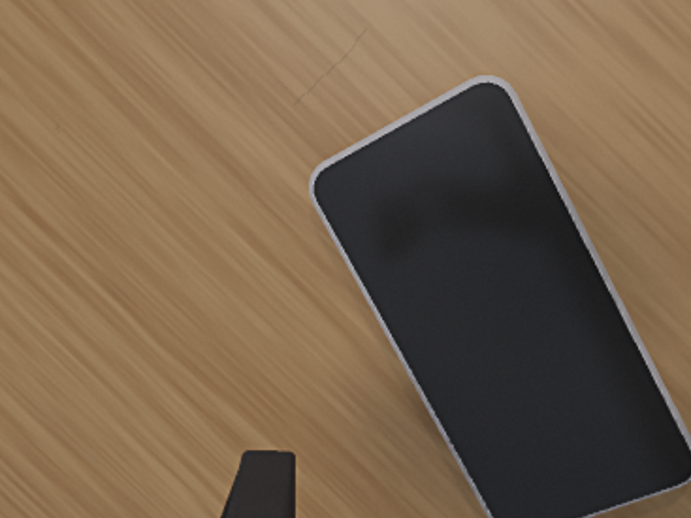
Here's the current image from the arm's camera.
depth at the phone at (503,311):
21 cm.
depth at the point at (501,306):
21 cm.
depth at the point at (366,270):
21 cm.
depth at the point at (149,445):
25 cm.
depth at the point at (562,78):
19 cm.
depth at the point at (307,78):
21 cm.
